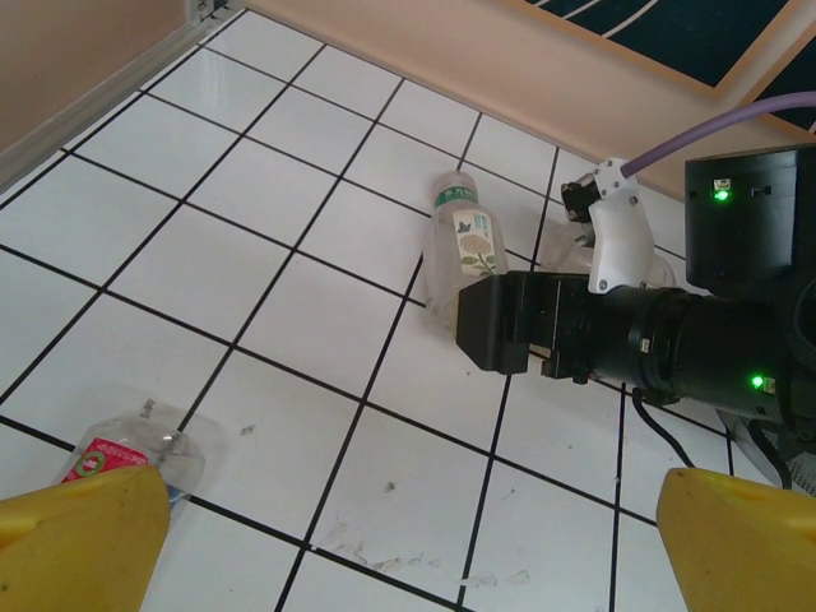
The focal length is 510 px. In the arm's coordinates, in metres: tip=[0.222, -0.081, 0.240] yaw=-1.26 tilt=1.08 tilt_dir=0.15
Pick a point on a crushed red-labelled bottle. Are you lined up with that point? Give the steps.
Crushed red-labelled bottle: at (126, 453)
Spot straight below the gripper: (288, 596)
Gap right in the image ≈ -0.092 m
Gap up in the image ≈ 0.056 m
Image right, in the arm's axes = (cos(yaw), sin(yaw)) = (cos(-1.26), sin(-1.26)) = (0.306, -0.952)
Image up, in the arm's axes = (-sin(yaw), cos(yaw)) = (0.952, 0.306)
Move = gap right × image right + gap up × image up = -0.092 × (0.306, -0.952) + 0.056 × (0.952, 0.306) = (0.025, 0.105) m
Goal = tip + move = (0.222, -0.081) + (0.025, 0.105) = (0.247, 0.024) m
Distance to move = √(0.025² + 0.105²) = 0.108 m
Lined up (within 0.02 m)? 0.108 ≥ 0.02, so no
